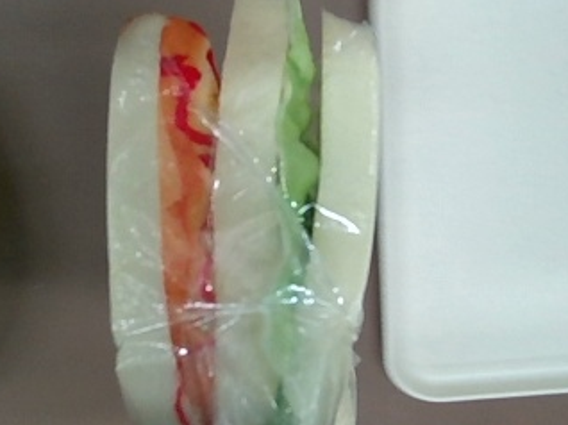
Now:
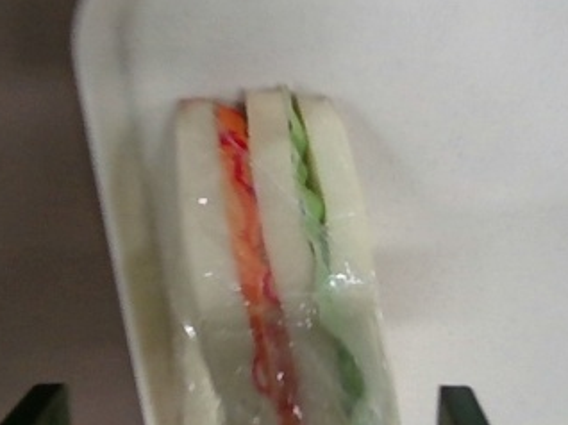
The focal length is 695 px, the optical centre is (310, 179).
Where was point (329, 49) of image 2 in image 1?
[519, 1]
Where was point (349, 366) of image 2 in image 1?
moved
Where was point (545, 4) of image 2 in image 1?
out of view
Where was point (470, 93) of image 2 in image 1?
out of view
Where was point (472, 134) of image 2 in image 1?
out of view
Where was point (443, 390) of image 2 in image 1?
on the gripper
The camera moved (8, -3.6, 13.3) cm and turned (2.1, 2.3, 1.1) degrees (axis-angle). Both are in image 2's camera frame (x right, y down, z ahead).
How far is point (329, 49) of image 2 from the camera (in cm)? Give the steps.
In image 1: (519, 1)
Lens distortion: small
Corrected for the turn = (519, 1) rotated by (-2.1, -2.3, -1.1) degrees = (484, 26)
Disparity in x = 484 - 329 = 155 px
Pixels from centre = 484 - 310 = 174 px
Depth = (focal length * move right - pixels from centre * move ahead) / disparity = (695 * 8 - 174 * 13.3) / 155 = (5560 - 2314.2) / 155 = 3245.8 / 155 = 20.9 cm
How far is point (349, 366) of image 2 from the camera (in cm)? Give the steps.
In image 1: it moved, so can't triangulate
Depth ~ 17.2 cm
